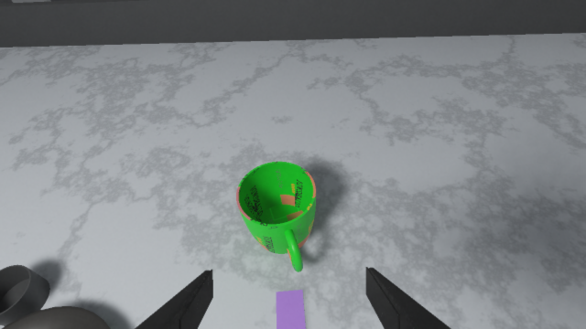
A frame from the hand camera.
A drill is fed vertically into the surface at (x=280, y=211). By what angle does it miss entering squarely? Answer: 0°.
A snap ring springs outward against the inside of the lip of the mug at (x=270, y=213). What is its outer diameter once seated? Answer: 86 millimetres.
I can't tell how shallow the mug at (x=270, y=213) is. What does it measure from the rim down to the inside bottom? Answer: 79 millimetres.
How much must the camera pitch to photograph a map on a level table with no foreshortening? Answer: 41°.
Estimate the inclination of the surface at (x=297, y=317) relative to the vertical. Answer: 90°.
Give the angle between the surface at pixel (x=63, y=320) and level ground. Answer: 27°.
